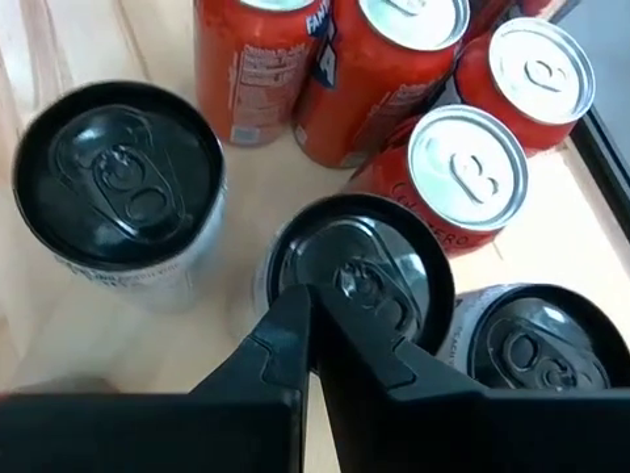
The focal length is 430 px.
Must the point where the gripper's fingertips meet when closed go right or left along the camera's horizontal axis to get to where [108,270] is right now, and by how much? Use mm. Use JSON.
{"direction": "left", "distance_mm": 54}

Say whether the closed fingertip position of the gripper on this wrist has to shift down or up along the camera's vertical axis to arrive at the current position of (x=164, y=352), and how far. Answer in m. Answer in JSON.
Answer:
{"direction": "down", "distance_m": 0.051}

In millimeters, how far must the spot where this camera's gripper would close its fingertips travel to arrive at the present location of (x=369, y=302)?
18

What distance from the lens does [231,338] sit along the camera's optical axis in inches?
10.10

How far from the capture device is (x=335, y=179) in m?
0.299

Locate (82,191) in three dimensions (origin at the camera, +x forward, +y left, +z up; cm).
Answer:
(10.7, 6.2, 1.2)

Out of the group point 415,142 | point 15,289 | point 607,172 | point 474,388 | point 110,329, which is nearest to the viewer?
point 474,388

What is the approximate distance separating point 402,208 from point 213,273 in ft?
0.536

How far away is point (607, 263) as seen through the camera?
39.3cm

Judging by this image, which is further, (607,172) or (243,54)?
(607,172)

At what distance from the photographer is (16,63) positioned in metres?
0.305

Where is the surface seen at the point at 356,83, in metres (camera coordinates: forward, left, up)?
(0.210, -0.020, 0.075)

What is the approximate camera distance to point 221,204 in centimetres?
11.9

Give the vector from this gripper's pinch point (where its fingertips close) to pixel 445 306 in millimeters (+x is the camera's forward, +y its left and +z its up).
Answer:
(14, -35, -2)

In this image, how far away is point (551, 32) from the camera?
209mm

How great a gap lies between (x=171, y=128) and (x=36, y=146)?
0.117 ft

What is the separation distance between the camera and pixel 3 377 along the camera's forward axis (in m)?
0.255

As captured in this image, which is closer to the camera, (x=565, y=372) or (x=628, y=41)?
(x=565, y=372)

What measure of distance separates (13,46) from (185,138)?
29.9 centimetres

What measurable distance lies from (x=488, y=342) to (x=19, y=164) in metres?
0.137

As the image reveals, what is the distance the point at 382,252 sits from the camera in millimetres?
128

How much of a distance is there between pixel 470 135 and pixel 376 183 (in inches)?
1.69

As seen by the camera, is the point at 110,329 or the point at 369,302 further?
the point at 110,329

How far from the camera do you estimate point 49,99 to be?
0.305 metres

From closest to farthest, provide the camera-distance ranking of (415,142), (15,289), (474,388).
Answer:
(474,388) → (415,142) → (15,289)

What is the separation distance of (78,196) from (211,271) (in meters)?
0.159

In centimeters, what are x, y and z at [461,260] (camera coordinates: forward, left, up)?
(35.7, -11.8, -2.0)
